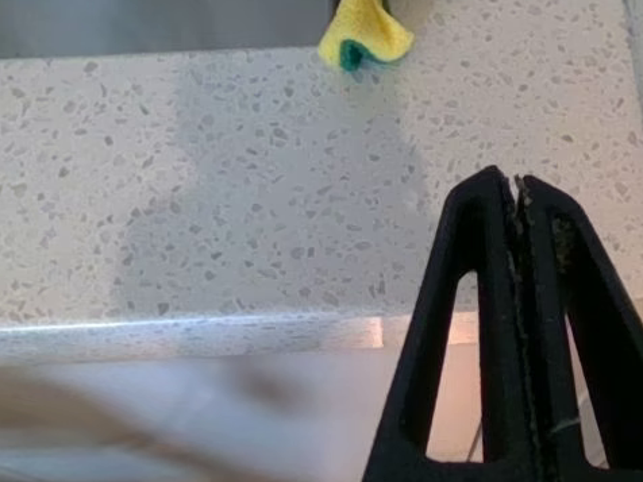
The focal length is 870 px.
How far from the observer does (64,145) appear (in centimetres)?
33.1

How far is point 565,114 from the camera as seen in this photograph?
0.313 metres

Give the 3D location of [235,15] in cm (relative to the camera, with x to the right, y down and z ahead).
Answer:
(-5.3, -14.7, 57.7)

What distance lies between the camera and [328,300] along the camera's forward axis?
0.973 feet

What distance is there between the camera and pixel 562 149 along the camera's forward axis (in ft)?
1.009

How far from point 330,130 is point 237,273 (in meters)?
0.063

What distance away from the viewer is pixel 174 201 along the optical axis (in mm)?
317

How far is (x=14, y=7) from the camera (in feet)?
1.951

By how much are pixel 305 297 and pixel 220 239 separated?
0.037 metres

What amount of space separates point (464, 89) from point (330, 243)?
3.09 inches

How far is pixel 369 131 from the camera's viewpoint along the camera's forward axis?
0.320 m

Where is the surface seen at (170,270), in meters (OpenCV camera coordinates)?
(-0.050, 0.010, 0.307)

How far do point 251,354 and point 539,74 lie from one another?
0.509 feet

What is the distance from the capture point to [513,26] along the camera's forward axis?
330 mm

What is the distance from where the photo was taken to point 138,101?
33.4 centimetres

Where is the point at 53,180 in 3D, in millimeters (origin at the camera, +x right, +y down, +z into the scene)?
(-94, -22, 325)

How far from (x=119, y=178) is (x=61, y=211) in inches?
0.90
